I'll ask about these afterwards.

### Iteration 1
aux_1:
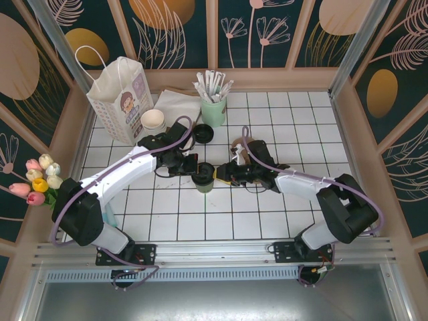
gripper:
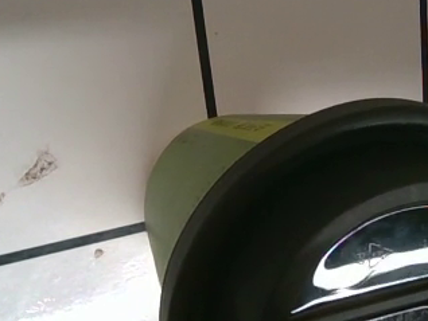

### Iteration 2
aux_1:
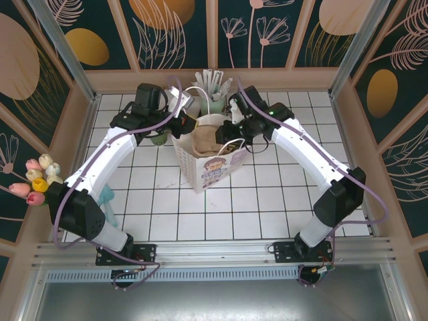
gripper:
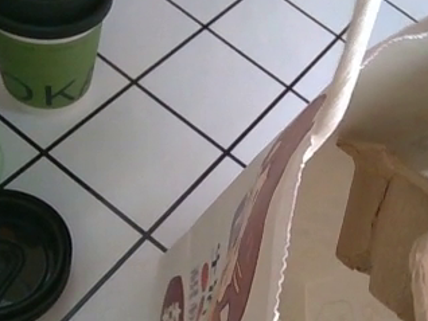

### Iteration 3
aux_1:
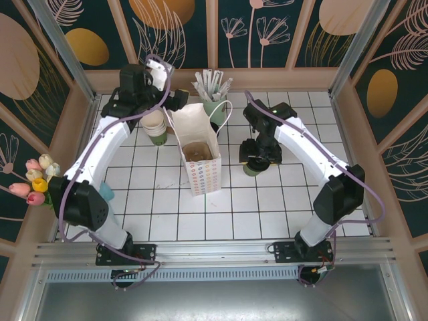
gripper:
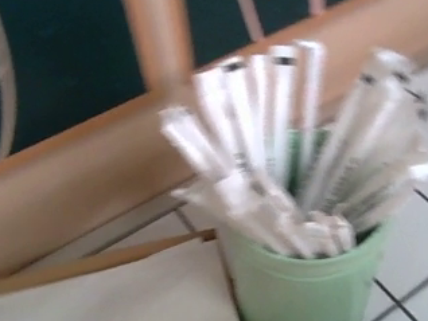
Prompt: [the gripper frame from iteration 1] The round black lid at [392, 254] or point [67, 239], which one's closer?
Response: the round black lid at [392, 254]

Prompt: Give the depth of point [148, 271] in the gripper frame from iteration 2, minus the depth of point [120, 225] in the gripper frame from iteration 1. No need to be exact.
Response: 7 inches

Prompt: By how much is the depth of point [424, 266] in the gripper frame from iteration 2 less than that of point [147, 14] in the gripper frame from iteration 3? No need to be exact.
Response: 12 inches

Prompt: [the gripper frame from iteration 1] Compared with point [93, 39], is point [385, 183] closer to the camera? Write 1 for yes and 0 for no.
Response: 1

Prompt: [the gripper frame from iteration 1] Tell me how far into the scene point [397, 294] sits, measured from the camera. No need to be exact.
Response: about 4 inches

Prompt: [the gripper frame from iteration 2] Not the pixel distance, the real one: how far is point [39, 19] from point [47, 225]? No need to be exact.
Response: about 5 inches

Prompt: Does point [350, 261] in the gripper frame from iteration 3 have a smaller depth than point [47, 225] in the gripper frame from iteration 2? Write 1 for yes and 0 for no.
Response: 1

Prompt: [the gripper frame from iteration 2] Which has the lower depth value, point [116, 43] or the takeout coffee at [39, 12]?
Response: the takeout coffee at [39, 12]

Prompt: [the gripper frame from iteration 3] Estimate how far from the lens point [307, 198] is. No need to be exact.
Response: about 14 inches

